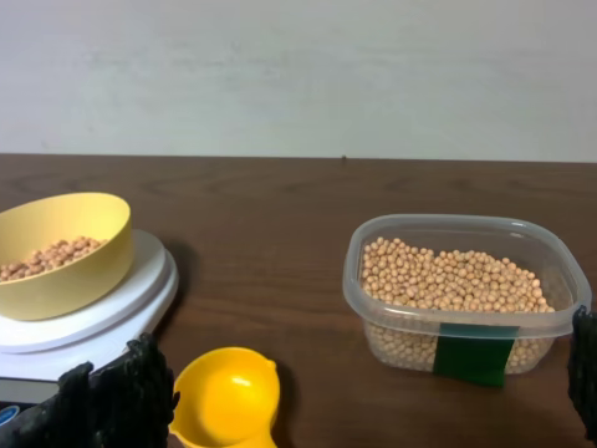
Does the yellow measuring spoon lie closer than 40 cm to the tips of the claw?
A. Yes
B. No
Answer:
A.
How far sideways must you move the gripper to be aligned with the bowl near [65, 217]?
A. 24.9 cm left
B. 24.9 cm right
Answer:
A.
How far to go forward till I'm level with the scale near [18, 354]?
A. 14.1 cm
B. 9.6 cm
Answer:
A.
Is the scale left or right of the gripper, and by how much?
A. 23.6 cm right
B. 23.6 cm left
Answer:
B.
Give me the depth of the bowl near [65, 217].
A. 34.1 cm
B. 48.2 cm
Answer:
A.
